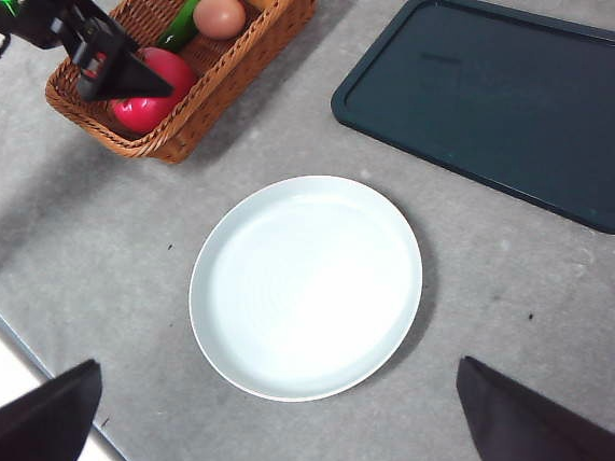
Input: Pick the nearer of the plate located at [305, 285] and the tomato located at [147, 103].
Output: It looks like the plate is nearer.
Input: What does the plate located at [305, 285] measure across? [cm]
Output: Somewhere near 18.4 centimetres.
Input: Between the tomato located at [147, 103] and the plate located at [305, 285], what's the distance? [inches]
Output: Looks like 9.0 inches.
